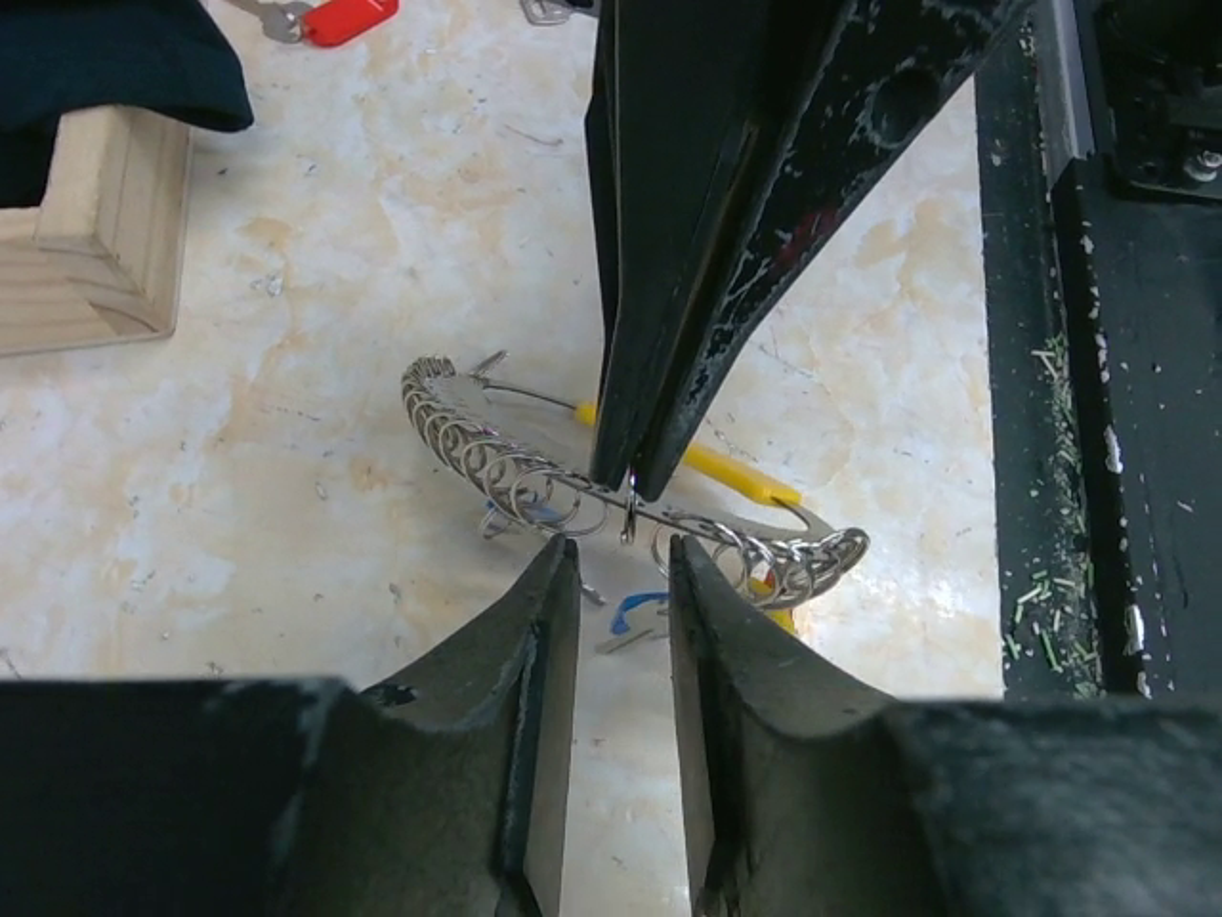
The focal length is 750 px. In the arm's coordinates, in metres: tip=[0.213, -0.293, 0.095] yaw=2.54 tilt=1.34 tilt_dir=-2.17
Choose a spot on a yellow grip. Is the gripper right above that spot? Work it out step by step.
Yellow grip: pixel (760, 488)
Going straight down, the gripper lands at: (629, 649)
Error right in the picture ≈ 0.041 m
Error up in the picture ≈ 0.049 m
Picture right, in the arm's axes = (cos(yaw), sin(yaw)) = (cos(2.54), sin(2.54)) = (-0.824, 0.566)
Picture up, in the arm's axes = (-sin(yaw), cos(yaw)) = (-0.566, -0.824)
Move = error right * picture right + error up * picture up = 0.041 * (-0.824, 0.566) + 0.049 * (-0.566, -0.824) = (-0.062, -0.017) m
New position = tip + move = (0.213, -0.293) + (-0.062, -0.017) = (0.151, -0.310) m
Distance to move = sqrt((-0.062)^2 + (-0.017)^2) = 0.064 m
Lined up (within 0.02 m)? 0.064 >= 0.02, so no
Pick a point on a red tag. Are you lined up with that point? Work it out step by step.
Red tag: pixel (337, 29)
Going straight down, the gripper lands at: (629, 649)
Error right in the picture ≈ -0.129 m
Error up in the picture ≈ 0.267 m
Picture right, in the arm's axes = (cos(yaw), sin(yaw)) = (cos(2.54), sin(2.54)) = (-0.824, 0.566)
Picture up, in the arm's axes = (-sin(yaw), cos(yaw)) = (-0.566, -0.824)
Move = error right * picture right + error up * picture up = -0.129 * (-0.824, 0.566) + 0.267 * (-0.566, -0.824) = (-0.045, -0.293) m
New position = tip + move = (0.213, -0.293) + (-0.045, -0.293) = (0.168, -0.586) m
Distance to move = sqrt((-0.045)^2 + (-0.293)^2) = 0.296 m
Lined up (within 0.02 m)? 0.296 >= 0.02, so no
